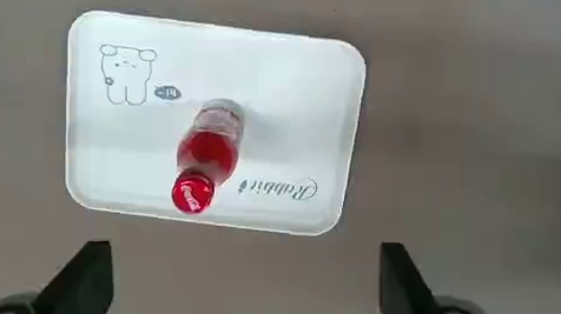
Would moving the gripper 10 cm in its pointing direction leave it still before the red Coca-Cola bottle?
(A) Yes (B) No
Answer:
A
